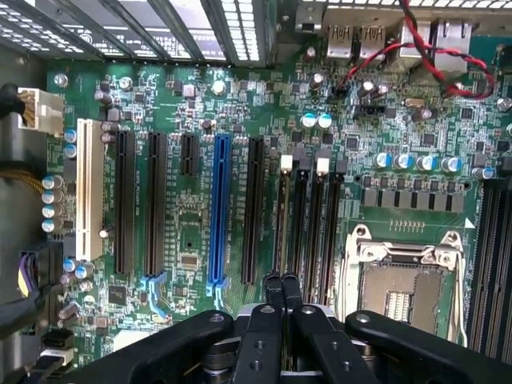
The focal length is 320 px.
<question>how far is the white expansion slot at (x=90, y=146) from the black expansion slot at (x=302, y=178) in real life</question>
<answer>13 cm</answer>
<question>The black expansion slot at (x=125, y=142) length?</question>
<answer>9 cm</answer>
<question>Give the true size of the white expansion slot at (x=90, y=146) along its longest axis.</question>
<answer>8 cm</answer>
